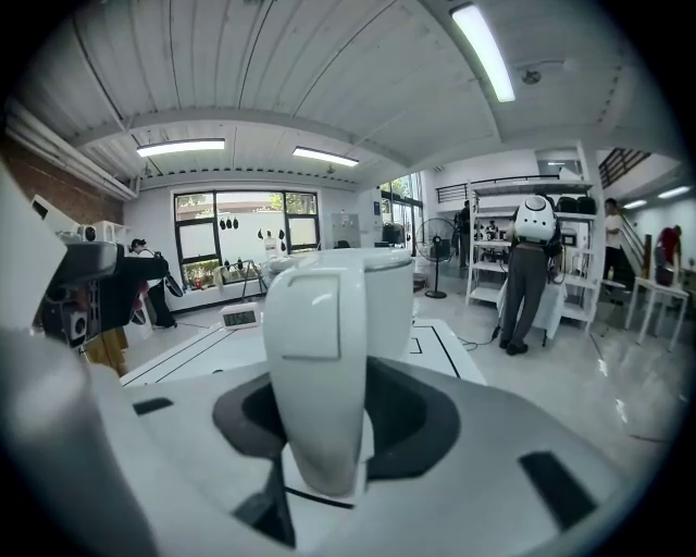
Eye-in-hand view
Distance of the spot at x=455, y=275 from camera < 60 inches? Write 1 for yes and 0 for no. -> 0
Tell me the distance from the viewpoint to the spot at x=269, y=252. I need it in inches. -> Around 132.9 inches.
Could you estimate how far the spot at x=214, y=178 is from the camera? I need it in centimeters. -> Around 263.6 centimeters.
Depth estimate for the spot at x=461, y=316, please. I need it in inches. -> The camera is 76.4 inches from the spot at x=461, y=316.
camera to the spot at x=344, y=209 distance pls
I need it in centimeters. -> It's roughly 441.9 centimeters from the lens.
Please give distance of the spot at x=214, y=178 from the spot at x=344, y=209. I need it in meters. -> 3.271 meters or so.
